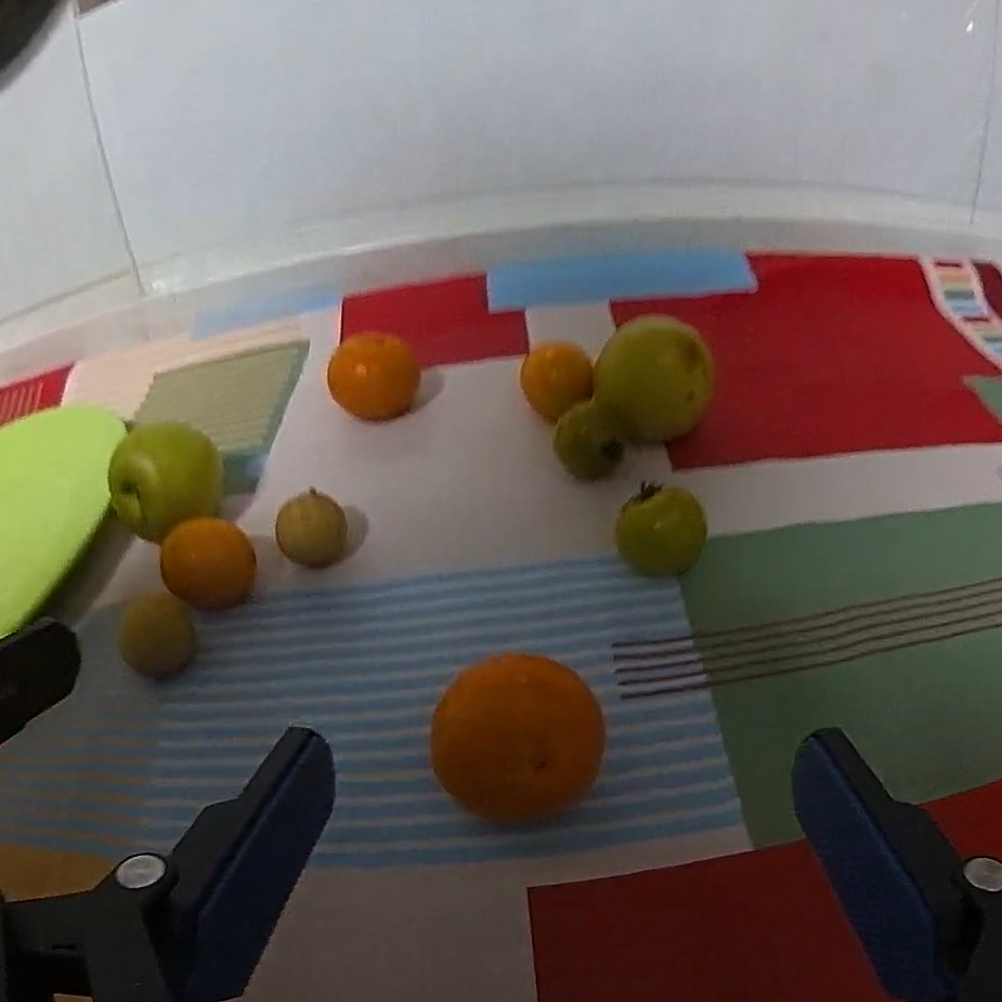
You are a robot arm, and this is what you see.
Prompt: Give your best guess for how wide the large orange at (x=520, y=727) is.
(a) 0.039 metres (b) 0.010 metres (c) 0.016 metres (d) 0.025 metres
Response: (a) 0.039 metres

Prompt: which one is more distant the large orange at (x=520, y=727) or the green apple at (x=165, y=468)
(a) the large orange (b) the green apple
Response: (b) the green apple

Prompt: What's the length of the vector from the large orange at (x=520, y=727) to the green apple at (x=165, y=468)?
(a) 0.171 metres (b) 0.083 metres
Response: (a) 0.171 metres

